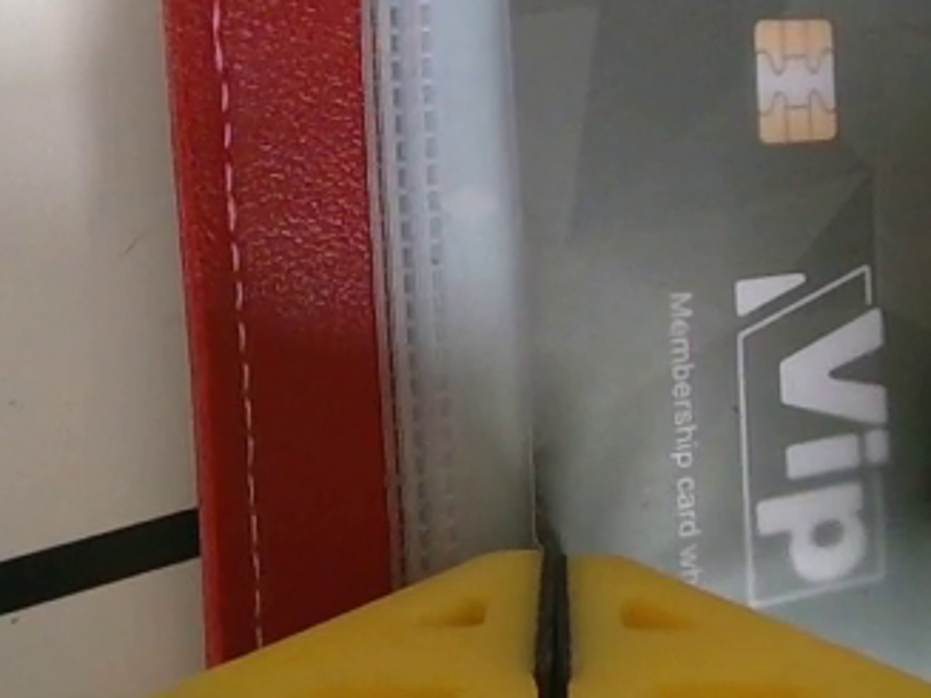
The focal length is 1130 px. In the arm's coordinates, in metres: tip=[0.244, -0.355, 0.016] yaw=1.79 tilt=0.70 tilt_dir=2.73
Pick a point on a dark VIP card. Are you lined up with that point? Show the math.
Dark VIP card: at (772, 280)
Where the gripper would land if it went straight down: (512, 584)
Error right in the image ≈ 0.018 m
Error up in the image ≈ 0.028 m
Image right, in the arm's axes = (cos(yaw), sin(yaw)) = (cos(1.79), sin(1.79)) = (-0.217, 0.976)
Image up, in the arm's axes = (-sin(yaw), cos(yaw)) = (-0.976, -0.217)
Move = error right × image right + error up × image up = 0.018 × (-0.217, 0.976) + 0.028 × (-0.976, -0.217) = (-0.031, 0.011) m
Target = tip + move = (0.244, -0.355) + (-0.031, 0.011) = (0.213, -0.344) m
Distance to move = √((-0.031)² + 0.011²) = 0.033 m
Lined up (within 0.02 m)? 0.033 ≥ 0.02, so no
